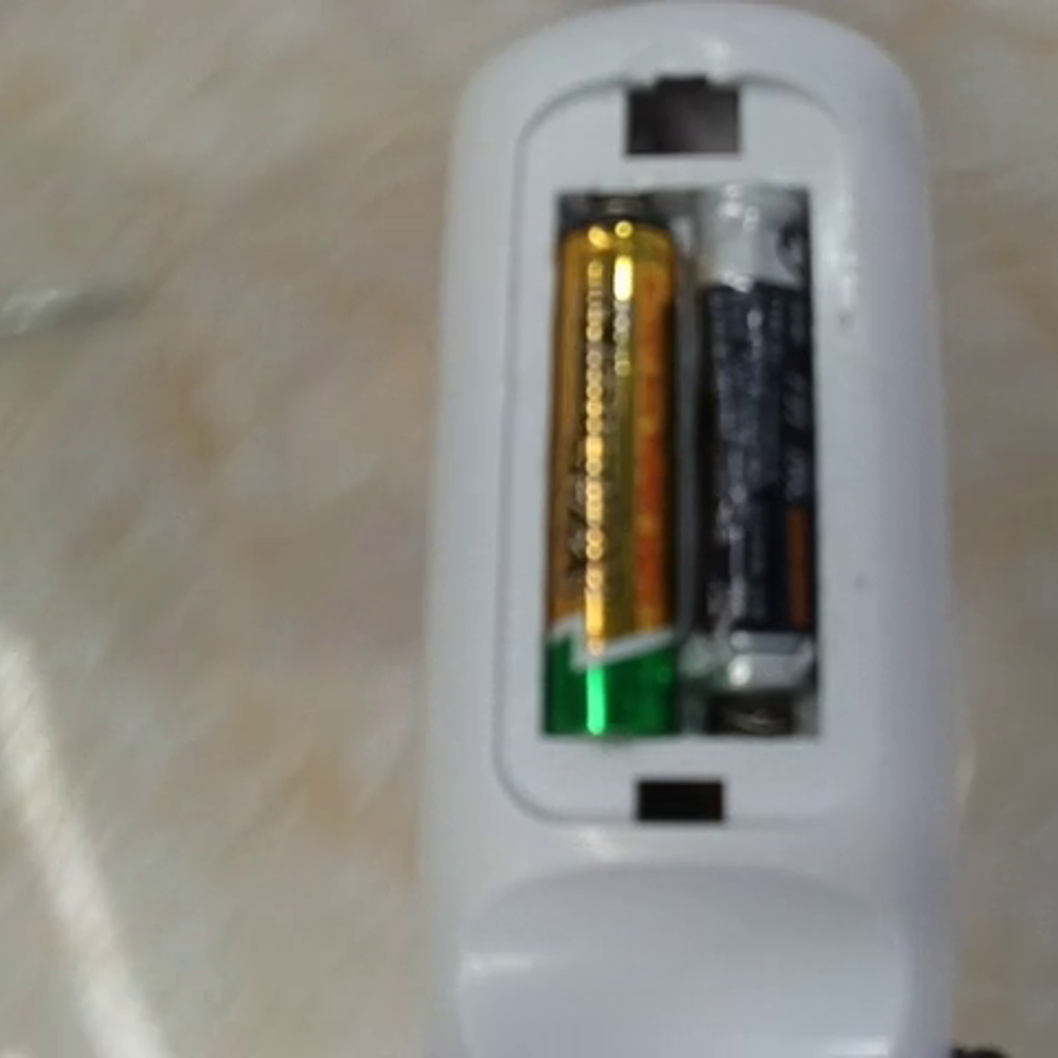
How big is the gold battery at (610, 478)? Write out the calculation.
Real size: about 4.3 cm
Edges: (610, 735), (612, 204)
Size in the image = sqrt((612 - 610)^2 + (735 - 204)^2) = 531 px
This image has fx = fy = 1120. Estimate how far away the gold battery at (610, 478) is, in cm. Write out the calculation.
Distance = focal length * real size / size in the image = 1120 * 4.3 / 531 = 9.1 cm
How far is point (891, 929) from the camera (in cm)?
8.1
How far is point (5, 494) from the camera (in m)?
0.227
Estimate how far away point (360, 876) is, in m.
0.201
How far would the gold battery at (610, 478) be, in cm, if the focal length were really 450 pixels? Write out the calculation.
Distance = focal length * real size / size in the image = 450 * 4.3 / 531 = 3.6 cm
